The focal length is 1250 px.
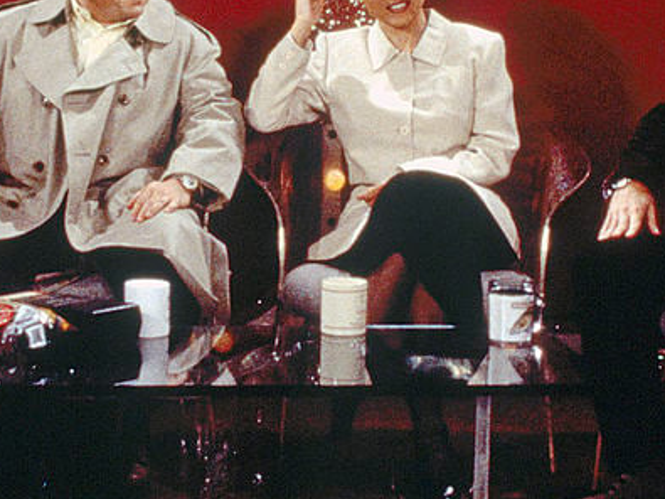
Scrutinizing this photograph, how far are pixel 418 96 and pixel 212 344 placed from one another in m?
1.16

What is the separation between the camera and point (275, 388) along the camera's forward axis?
2478 millimetres

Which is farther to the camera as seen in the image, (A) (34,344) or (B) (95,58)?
(B) (95,58)

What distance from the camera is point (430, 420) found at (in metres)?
3.33

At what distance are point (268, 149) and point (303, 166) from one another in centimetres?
12

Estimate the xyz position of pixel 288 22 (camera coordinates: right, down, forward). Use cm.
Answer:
(-13, -69, 375)

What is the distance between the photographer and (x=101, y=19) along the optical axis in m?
3.61

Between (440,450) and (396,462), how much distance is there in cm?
28

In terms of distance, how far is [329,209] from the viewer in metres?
3.67

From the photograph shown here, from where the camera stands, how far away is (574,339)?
3.24 metres

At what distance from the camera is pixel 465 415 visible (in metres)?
3.92

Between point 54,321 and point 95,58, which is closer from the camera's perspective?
point 54,321

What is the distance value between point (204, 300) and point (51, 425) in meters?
0.54

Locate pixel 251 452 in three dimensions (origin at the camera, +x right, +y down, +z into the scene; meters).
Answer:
(-0.23, 0.57, 3.53)

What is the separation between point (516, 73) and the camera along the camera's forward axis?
3.85 meters

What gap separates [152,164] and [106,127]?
0.17m

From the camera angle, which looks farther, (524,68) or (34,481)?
(524,68)

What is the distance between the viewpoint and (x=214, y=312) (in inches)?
139

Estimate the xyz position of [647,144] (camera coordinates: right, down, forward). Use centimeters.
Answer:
(82, -28, 331)

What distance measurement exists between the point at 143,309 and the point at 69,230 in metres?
0.67

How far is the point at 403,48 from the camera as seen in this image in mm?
3702

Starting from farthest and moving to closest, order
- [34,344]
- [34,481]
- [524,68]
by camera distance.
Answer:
[524,68]
[34,481]
[34,344]

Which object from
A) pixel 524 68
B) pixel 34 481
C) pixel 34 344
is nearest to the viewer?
pixel 34 344
